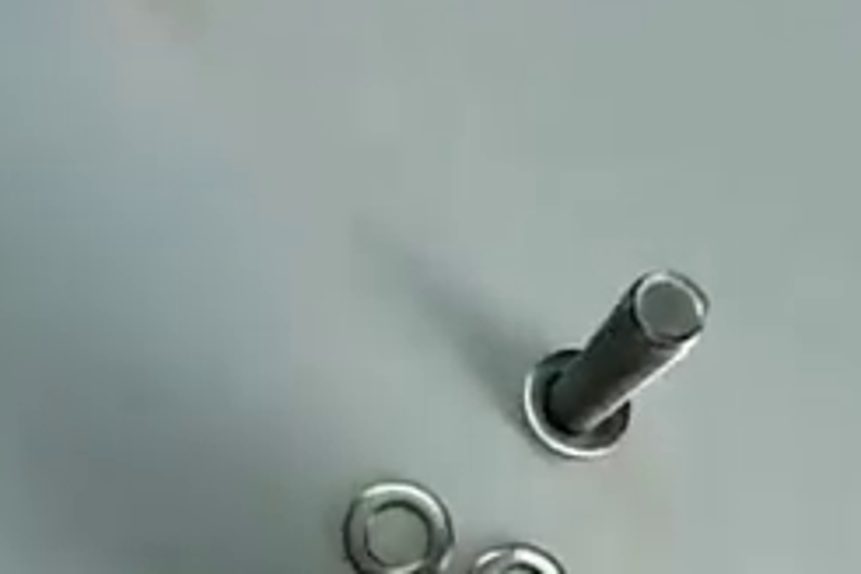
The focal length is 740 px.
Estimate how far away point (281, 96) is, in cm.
14.6
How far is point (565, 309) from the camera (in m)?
0.14
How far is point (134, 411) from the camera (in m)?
0.13
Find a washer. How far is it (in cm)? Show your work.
Location: (390, 498)
Edge pixels: (344, 535), (453, 535)
Span in pixels = 453 - 344 = 109 px
Actual span ≈ 1.9 cm
Distance from the camera = focal length × actual span / span in pixels = 740 × 1.9 / 109 = 12.9 cm
